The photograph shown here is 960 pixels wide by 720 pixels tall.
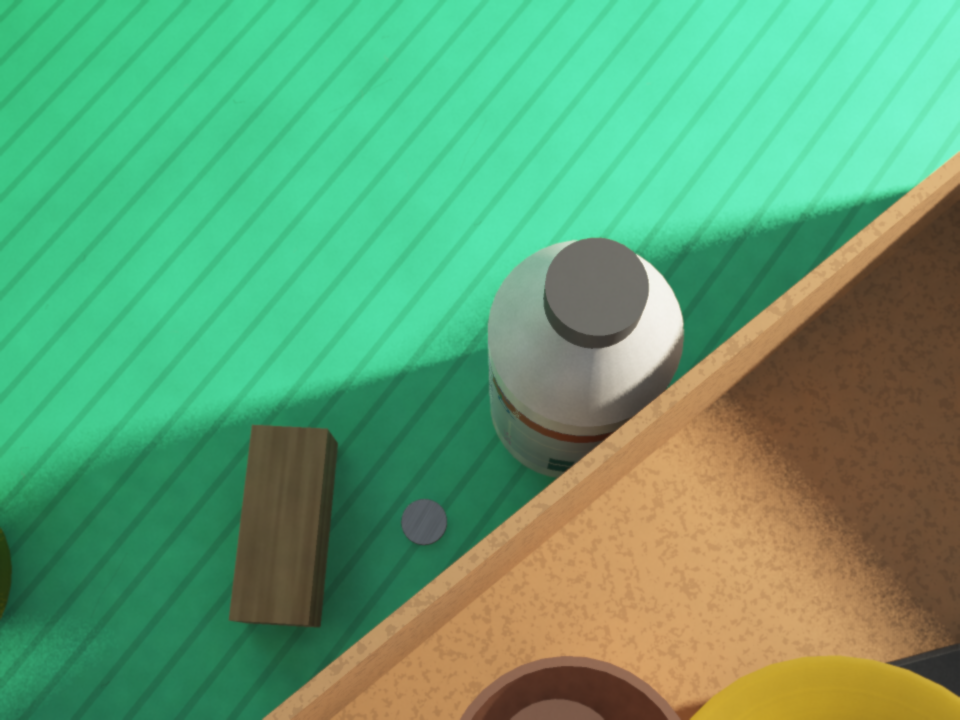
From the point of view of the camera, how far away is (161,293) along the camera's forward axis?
0.455 metres

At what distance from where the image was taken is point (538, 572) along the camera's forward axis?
1.368 ft

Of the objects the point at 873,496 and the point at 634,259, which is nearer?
the point at 634,259

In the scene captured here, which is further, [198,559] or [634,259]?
[198,559]

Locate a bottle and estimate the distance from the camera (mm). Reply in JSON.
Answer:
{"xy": [578, 349], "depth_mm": 317}

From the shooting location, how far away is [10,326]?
45.2cm

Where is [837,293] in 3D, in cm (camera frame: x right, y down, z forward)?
(13.8, -2.6, 41.0)

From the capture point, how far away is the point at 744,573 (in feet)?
1.364

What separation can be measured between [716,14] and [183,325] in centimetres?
27.9

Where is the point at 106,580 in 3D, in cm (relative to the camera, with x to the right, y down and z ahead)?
(-14.9, 8.8, 42.2)

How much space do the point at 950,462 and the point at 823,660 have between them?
0.102 m

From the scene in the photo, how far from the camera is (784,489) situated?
42.4 cm

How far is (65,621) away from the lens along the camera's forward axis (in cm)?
41.8

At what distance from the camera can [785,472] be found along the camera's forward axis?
0.426 metres

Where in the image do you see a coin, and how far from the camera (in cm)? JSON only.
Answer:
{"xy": [424, 522], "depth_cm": 42.4}

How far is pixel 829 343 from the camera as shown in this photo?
44.1 cm

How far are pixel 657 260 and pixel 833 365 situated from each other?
85mm

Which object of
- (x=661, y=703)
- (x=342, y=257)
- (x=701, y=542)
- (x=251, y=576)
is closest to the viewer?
(x=661, y=703)

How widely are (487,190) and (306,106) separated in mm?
92
